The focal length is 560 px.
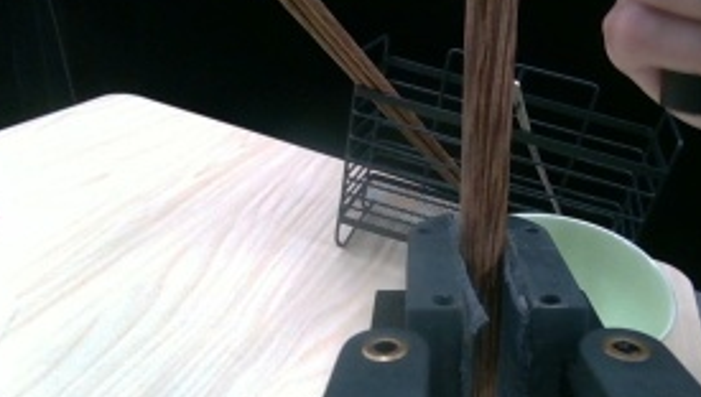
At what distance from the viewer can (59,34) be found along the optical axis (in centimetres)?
142.6

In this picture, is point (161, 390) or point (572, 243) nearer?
point (161, 390)

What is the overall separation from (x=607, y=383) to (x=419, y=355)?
0.02 metres

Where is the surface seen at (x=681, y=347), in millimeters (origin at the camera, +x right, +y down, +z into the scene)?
(243, 109, 373)

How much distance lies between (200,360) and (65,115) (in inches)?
13.43

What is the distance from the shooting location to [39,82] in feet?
4.77

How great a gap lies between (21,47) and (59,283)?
1246 millimetres

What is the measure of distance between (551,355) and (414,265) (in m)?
0.03

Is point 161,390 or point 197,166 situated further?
point 197,166

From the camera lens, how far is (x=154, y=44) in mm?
1352

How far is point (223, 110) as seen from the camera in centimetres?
134.5

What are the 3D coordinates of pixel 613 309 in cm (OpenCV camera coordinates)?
(15.4, 6.5, 30.4)

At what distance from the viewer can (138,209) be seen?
0.44m

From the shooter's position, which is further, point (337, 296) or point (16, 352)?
point (337, 296)

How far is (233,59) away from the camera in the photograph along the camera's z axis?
1.26 metres

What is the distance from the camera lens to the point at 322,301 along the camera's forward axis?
14.59 inches

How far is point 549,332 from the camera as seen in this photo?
74 millimetres

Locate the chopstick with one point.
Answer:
(488, 72)
